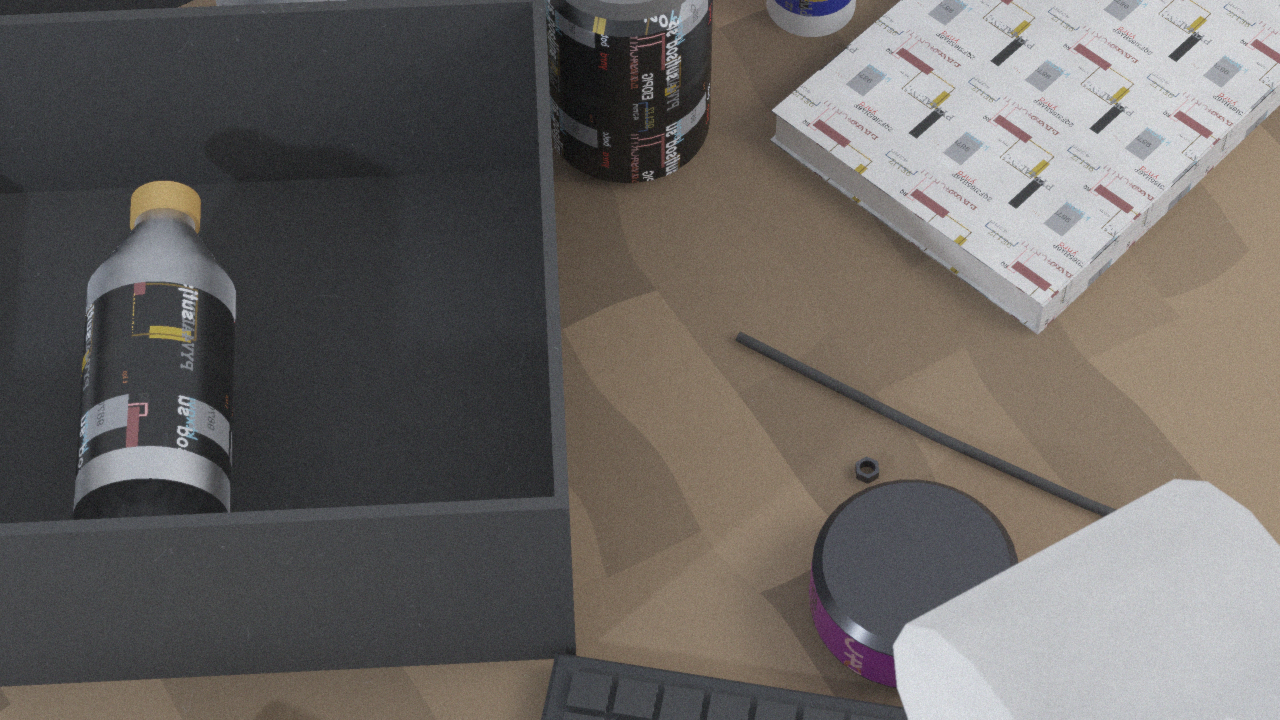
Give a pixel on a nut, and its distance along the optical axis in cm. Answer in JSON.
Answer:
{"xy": [870, 464], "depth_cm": 125.9}

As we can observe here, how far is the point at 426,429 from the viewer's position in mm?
1269

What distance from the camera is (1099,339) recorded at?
1298mm

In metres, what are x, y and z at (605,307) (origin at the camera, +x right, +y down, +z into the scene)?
(-0.015, -0.024, 1.309)

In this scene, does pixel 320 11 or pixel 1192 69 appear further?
pixel 1192 69

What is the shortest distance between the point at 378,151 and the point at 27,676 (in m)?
0.294

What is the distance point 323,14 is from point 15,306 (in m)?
0.198

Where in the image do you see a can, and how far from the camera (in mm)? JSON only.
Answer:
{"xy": [898, 566], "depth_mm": 1193}

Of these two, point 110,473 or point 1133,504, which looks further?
point 110,473

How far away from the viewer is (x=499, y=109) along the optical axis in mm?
1312

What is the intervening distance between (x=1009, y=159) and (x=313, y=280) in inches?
12.61

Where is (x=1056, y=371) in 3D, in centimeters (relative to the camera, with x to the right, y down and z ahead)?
(18.4, 0.5, 128.9)

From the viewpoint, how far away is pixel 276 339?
1.296 m

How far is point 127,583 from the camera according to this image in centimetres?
113.9

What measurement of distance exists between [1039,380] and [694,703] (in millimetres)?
228

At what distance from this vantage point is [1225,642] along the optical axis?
621 millimetres

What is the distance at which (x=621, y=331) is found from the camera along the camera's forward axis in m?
1.302

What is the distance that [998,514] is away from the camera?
4.093 ft
